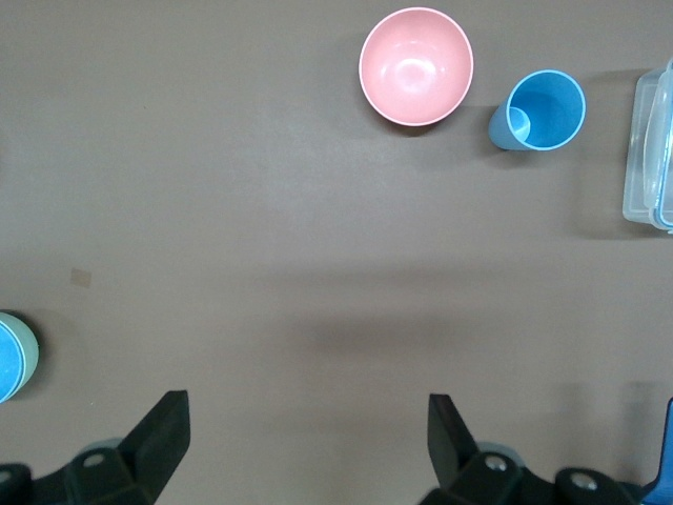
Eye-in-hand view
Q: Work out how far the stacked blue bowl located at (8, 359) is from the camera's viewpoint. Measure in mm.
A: Approximately 547 mm
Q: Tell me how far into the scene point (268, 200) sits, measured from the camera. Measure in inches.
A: Approximately 22.1 in
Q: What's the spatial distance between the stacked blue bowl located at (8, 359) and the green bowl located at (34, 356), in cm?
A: Approximately 2.9 cm
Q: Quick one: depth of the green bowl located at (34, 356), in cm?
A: Approximately 57.2 cm
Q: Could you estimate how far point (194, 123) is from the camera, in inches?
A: Approximately 21.8 in
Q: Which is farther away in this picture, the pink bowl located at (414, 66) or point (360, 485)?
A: Point (360, 485)
